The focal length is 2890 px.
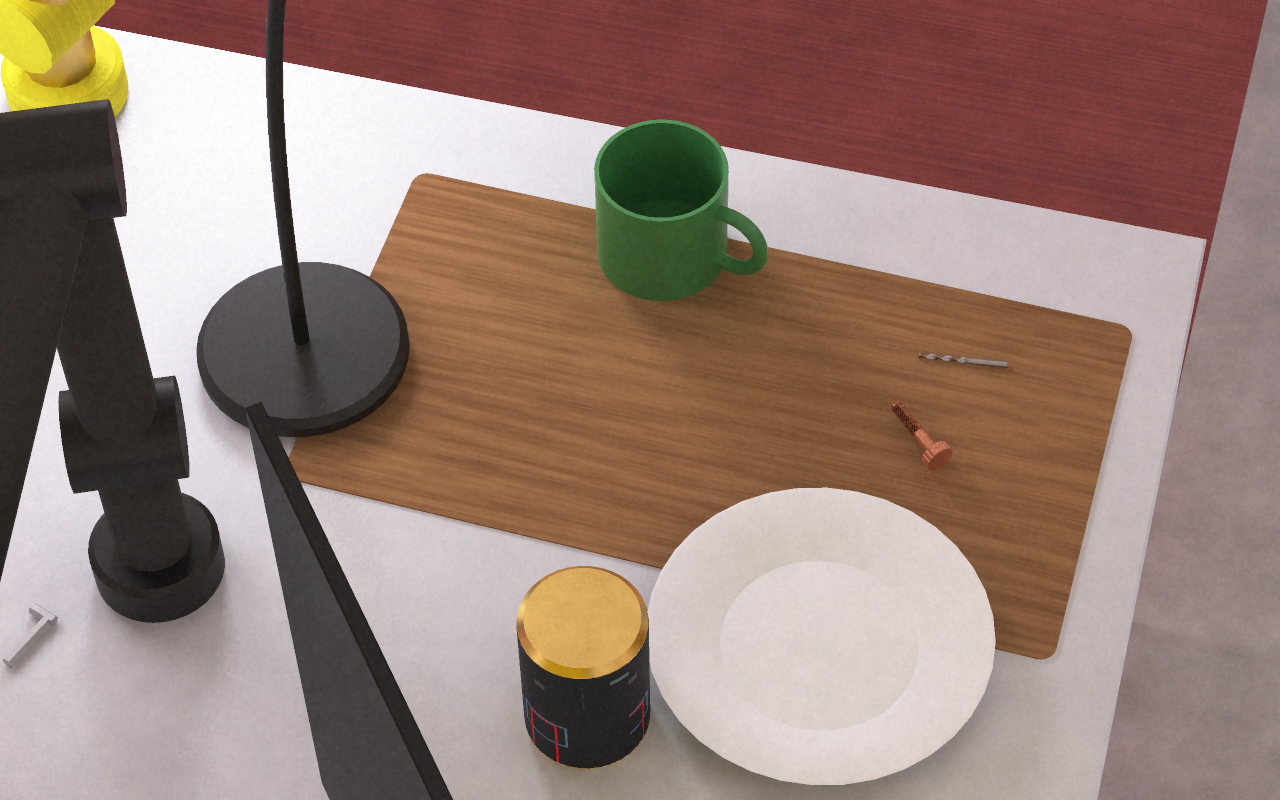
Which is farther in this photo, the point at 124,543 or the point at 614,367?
the point at 614,367

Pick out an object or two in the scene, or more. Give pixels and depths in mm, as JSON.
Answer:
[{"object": "bolt", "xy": [931, 448], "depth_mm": 1791}, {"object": "plate", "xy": [820, 636], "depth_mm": 1727}]

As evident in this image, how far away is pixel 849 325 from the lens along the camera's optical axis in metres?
1.87

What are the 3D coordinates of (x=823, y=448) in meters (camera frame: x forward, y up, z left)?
(1.813, -0.030, -0.115)

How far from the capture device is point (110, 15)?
240.5 cm

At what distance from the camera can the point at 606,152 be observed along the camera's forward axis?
1.86 m

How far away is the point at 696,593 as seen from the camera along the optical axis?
1737 millimetres

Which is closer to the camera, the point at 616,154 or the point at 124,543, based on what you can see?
the point at 124,543

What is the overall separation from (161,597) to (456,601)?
17.6 centimetres

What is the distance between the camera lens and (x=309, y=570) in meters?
1.28

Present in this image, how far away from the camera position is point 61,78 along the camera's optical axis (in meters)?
1.95

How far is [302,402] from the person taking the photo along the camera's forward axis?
181.7 cm

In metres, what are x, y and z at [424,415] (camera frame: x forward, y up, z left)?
(1.832, -0.010, 0.137)

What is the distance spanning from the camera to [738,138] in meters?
2.32

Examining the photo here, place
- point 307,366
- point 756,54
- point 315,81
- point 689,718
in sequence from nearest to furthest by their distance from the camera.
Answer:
point 689,718
point 307,366
point 315,81
point 756,54

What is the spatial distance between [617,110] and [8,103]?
54.4 centimetres

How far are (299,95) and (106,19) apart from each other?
0.47m

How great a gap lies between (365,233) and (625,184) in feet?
0.58
